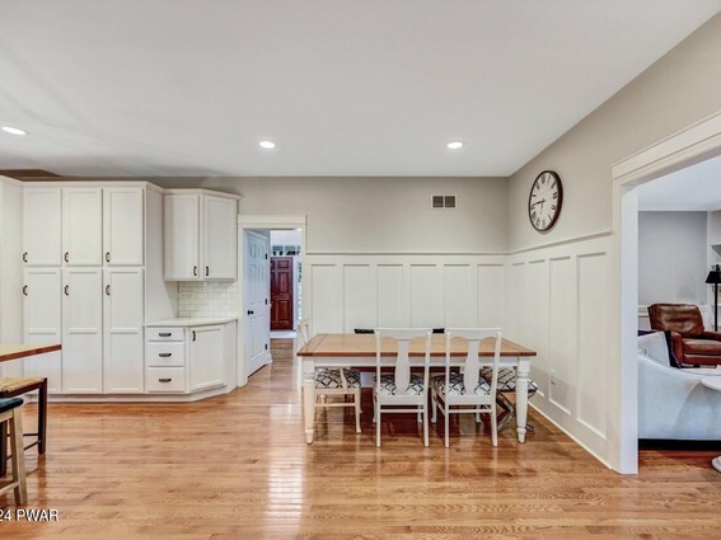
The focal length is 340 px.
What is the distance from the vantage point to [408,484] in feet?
7.27

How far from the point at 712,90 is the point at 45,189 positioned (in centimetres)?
546

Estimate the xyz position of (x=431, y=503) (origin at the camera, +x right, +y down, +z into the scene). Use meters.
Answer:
(0.42, 1.38, 2.03)

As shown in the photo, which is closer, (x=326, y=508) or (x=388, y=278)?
(x=326, y=508)

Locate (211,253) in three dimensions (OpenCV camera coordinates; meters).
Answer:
(-1.76, -0.20, 4.15)

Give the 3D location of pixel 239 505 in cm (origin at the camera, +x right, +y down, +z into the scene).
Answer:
(-71, 139, 206)

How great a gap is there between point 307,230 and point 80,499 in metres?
3.05

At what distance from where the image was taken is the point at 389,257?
4.30 meters

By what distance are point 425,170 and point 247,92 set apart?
226 centimetres

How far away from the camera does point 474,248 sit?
428 cm

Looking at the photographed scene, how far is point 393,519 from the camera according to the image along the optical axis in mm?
1907

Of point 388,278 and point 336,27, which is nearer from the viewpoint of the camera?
point 336,27

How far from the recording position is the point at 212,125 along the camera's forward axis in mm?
2850

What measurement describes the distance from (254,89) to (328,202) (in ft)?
6.79

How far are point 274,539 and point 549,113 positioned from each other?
3.28 meters

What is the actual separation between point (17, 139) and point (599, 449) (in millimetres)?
5415

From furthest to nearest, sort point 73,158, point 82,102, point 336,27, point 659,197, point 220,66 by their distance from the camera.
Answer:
point 659,197 > point 73,158 > point 82,102 > point 220,66 > point 336,27

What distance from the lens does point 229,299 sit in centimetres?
436

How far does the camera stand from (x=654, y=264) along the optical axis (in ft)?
18.0

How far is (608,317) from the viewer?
2360mm

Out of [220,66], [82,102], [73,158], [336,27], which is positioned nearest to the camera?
[336,27]

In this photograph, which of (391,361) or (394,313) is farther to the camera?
(394,313)

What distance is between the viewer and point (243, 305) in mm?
4362
